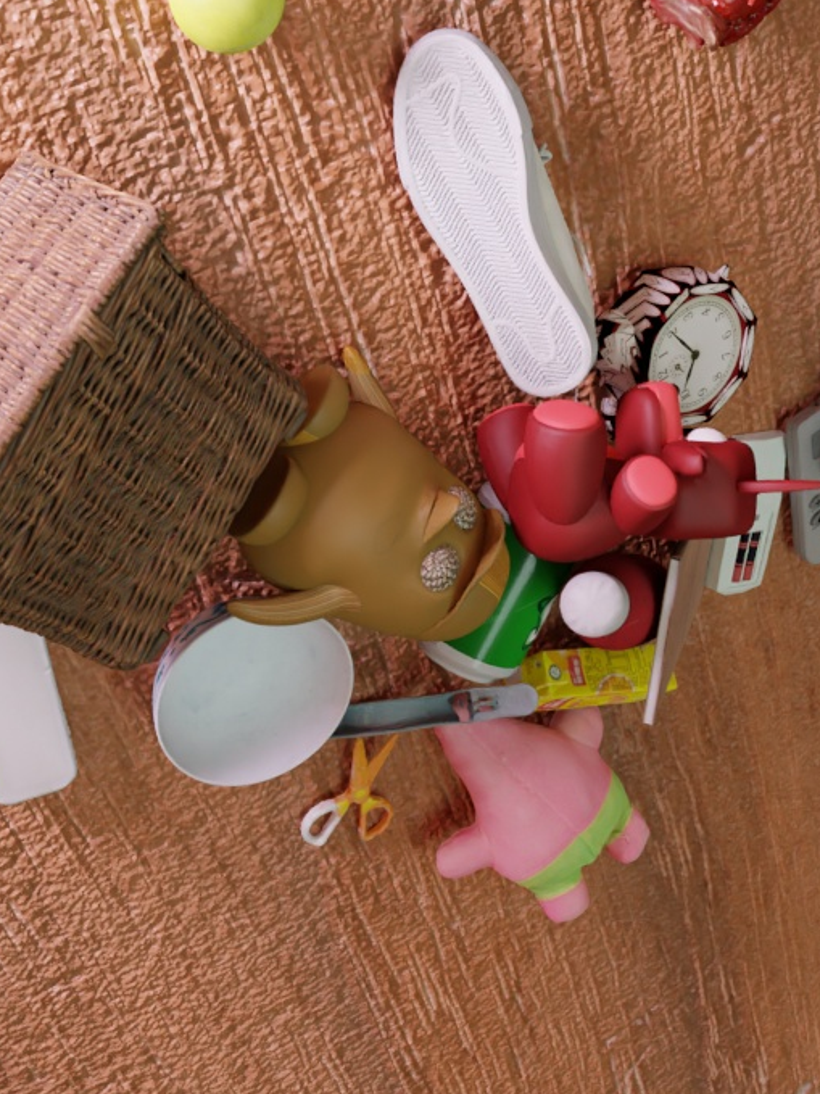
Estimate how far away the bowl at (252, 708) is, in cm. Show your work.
Edge pixels: (151, 694), (352, 694)
Physical span across the line of sight ~ 14.2 cm
Apparent span = 352 - 151 = 201 px
Focal length ~ 1480 px
Depth = focal length * physical span / apparent span = 1480 * 14.2 / 201 = 104.6 cm
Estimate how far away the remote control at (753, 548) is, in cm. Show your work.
Edge pixels: (765, 431), (734, 594)
Physical span across the line of sight ~ 13.7 cm
Apparent span = sqrt((765 - 734)**2 + (594 - 431)**2) = 166 px
Depth = focal length * physical span / apparent span = 1480 * 13.7 / 166 = 122.1 cm
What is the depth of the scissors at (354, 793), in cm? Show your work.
Edge pixels: (396, 735), (323, 846)
Physical span across the line of sight ~ 10.5 cm
Apparent span = sqrt((396 - 323)**2 + (846 - 735)**2) = 133 px
Depth = focal length * physical span / apparent span = 1480 * 10.5 / 133 = 116.8 cm
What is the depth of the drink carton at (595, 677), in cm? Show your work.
Edge pixels: (520, 681), (652, 670)
Physical span across the line of sight ~ 10.6 cm
Apparent span = sqrt((652 - 520)**2 + (681 - 670)**2) = 132 px
Depth = focal length * physical span / apparent span = 1480 * 10.6 / 132 = 118.8 cm
